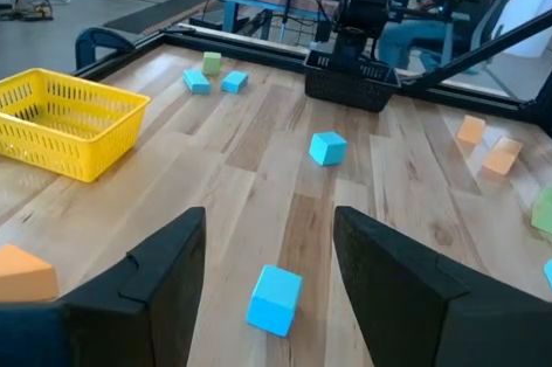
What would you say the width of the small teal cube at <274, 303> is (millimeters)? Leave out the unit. 30
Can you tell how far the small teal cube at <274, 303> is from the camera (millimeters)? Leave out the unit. 249
